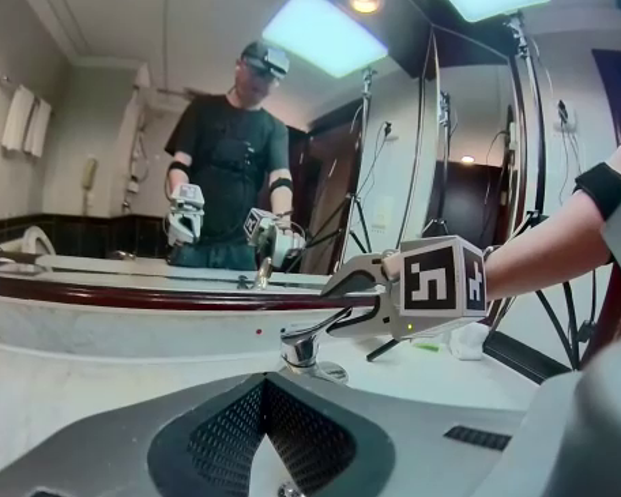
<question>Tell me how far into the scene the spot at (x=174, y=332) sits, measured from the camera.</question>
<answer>It's about 26.2 cm away.</answer>
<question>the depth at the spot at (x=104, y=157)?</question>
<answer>Estimated at 97.3 cm.</answer>
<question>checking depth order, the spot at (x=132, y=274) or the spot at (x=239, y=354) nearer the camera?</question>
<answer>Looks like the spot at (x=239, y=354).</answer>
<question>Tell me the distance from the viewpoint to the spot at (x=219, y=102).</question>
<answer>I'd estimate 73.5 cm.</answer>
